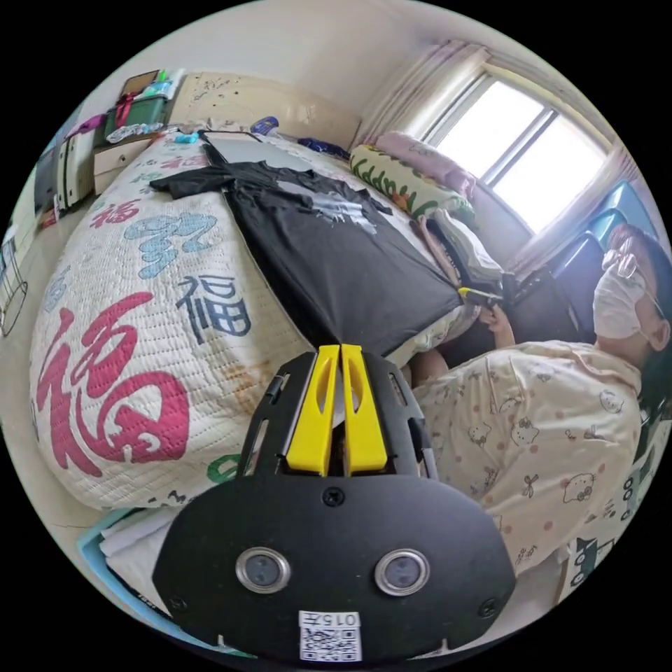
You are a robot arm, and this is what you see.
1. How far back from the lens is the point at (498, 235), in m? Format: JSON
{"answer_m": 0.982}
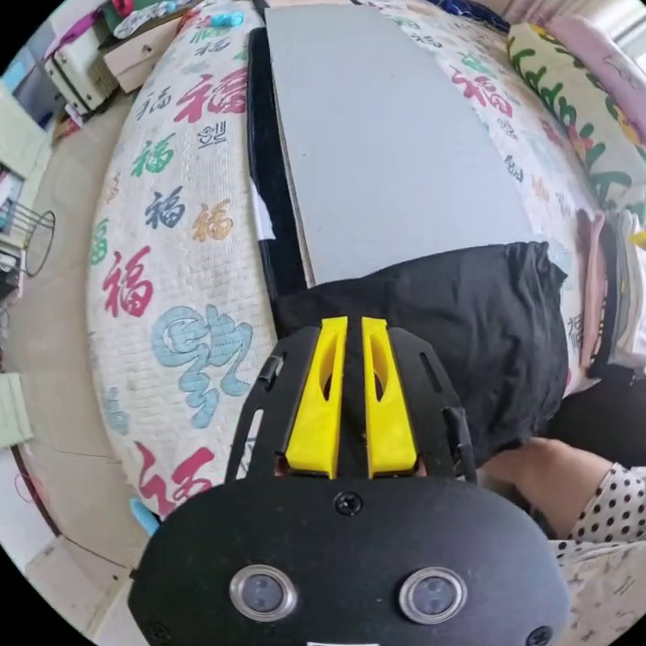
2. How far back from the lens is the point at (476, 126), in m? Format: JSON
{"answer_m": 0.314}
